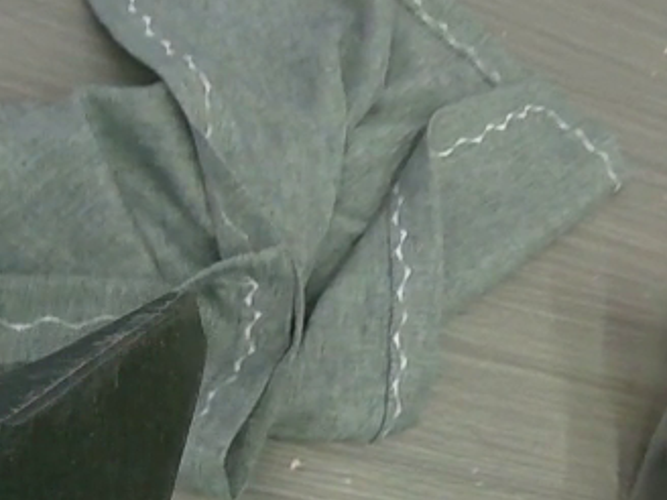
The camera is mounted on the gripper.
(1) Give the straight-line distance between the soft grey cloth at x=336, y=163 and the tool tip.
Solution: 27.0cm.
